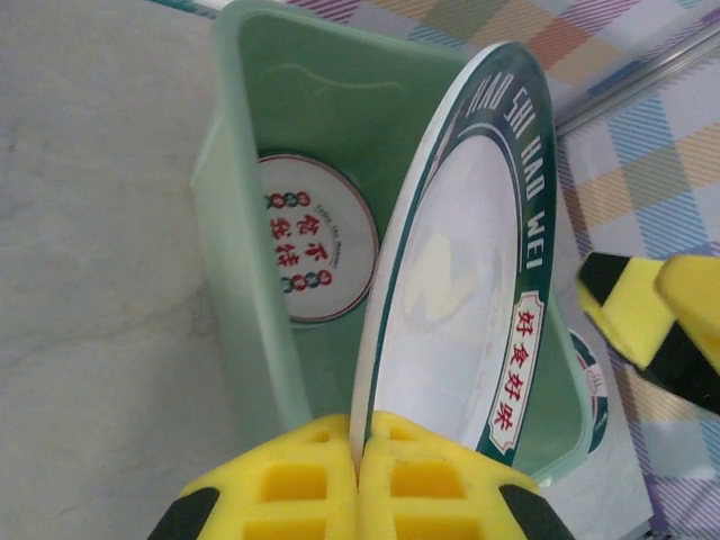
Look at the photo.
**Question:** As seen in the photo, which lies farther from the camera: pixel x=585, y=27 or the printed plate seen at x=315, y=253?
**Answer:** Pixel x=585, y=27.

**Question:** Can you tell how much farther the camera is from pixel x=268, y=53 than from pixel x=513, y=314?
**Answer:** Approx. 4.1 in.

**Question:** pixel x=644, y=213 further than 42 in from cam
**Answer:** No.

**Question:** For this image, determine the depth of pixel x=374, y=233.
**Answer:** Approx. 19.0 in.

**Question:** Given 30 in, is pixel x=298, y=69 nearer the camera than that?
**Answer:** Yes.

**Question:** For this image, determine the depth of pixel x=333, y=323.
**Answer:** Approx. 18.3 in.

